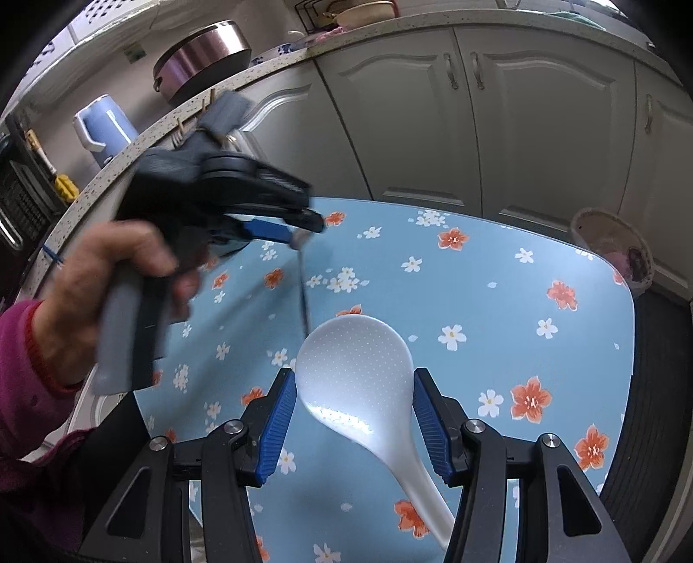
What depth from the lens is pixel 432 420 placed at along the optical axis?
88mm

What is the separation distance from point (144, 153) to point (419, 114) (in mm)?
775

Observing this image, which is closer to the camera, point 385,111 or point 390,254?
point 390,254

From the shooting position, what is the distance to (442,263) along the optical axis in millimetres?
223

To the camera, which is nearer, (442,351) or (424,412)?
(424,412)

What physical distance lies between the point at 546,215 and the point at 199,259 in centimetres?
88.7

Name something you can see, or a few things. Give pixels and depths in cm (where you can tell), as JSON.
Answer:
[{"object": "pale blue jug", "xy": [106, 126]}, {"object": "white rice paddle", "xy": [355, 376], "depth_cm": 11.7}, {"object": "spoon", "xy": [302, 282], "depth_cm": 26.9}, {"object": "steel pot", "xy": [203, 56]}, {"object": "table", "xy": [497, 277], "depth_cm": 19.6}]

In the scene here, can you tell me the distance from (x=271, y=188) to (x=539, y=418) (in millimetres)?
223

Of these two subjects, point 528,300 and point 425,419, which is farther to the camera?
point 528,300

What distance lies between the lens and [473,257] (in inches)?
8.46

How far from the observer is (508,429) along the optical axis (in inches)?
5.25

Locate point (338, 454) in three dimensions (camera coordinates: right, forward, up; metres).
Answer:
(-0.007, 0.163, -0.100)

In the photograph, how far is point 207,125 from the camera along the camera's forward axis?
122 millimetres

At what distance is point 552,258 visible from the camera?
18.5 cm

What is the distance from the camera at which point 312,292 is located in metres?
0.26

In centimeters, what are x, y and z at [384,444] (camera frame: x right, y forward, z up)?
(1.6, 11.0, -6.2)

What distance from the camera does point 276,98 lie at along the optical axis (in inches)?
22.10

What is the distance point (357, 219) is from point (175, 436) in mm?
318
